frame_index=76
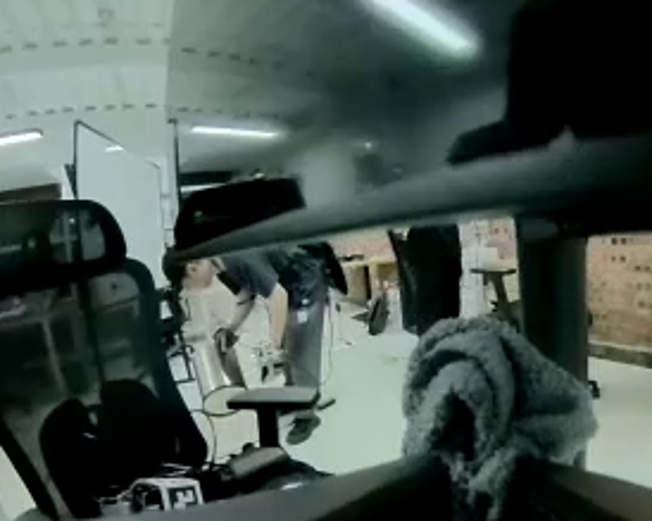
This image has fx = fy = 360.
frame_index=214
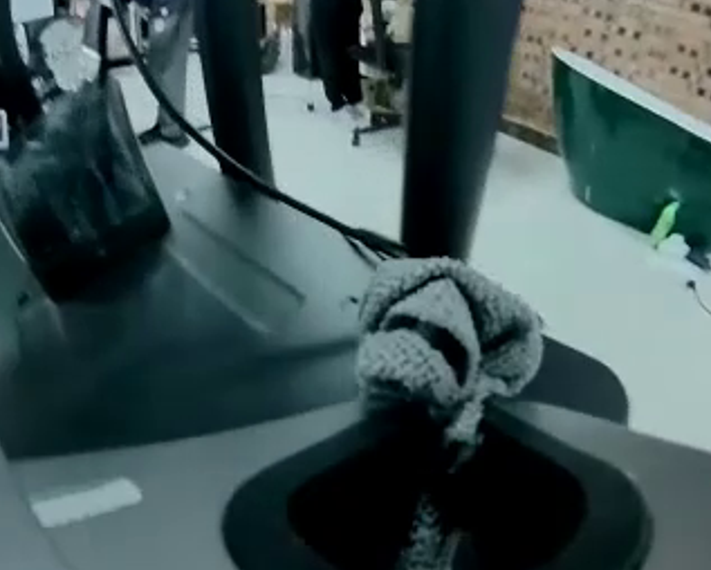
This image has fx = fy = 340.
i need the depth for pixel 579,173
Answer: 1.34 m
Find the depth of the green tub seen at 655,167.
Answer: 0.98 m
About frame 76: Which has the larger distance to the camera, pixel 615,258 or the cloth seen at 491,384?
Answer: pixel 615,258
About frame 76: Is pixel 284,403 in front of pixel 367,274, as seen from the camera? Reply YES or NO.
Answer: YES
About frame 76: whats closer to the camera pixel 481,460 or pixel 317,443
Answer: pixel 481,460
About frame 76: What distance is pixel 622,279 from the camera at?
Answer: 1.75 m
